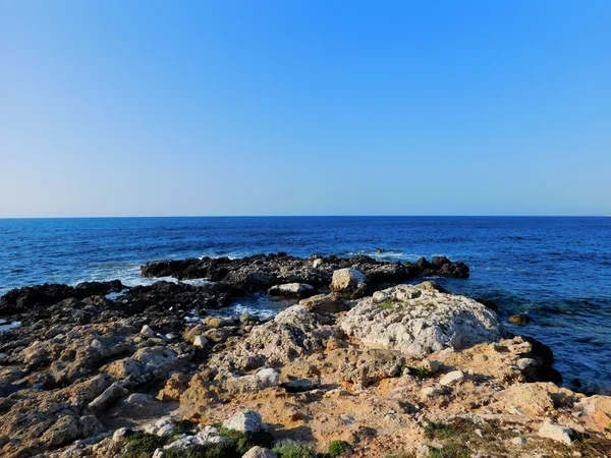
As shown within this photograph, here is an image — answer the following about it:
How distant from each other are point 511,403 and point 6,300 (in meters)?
33.1

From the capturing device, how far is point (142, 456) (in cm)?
778

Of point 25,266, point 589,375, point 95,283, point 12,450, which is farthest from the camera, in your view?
point 25,266

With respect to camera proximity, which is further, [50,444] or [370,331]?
[370,331]

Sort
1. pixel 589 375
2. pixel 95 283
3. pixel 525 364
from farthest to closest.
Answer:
1. pixel 95 283
2. pixel 589 375
3. pixel 525 364

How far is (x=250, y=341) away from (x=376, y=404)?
7.24 m

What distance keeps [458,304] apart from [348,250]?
43.3m

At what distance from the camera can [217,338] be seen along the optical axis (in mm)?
17328

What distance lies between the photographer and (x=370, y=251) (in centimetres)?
5869

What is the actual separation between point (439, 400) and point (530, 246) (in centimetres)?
6311

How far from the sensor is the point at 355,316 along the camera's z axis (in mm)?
17422

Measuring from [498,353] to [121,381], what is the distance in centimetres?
1353

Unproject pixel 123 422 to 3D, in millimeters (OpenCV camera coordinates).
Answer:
(-5161, 5508, 10281)

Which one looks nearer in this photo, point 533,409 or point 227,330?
point 533,409

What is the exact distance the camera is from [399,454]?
7.69 metres

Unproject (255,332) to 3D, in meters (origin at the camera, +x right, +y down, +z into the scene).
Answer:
(-2.28, 4.68, 16.39)

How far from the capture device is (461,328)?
1541cm

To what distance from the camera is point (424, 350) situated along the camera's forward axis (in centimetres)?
1434

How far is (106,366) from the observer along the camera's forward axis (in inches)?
538

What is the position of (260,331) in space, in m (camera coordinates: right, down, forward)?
(-2.05, 4.62, 16.34)

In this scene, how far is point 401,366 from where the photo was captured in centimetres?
1244

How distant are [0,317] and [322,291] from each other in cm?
2353
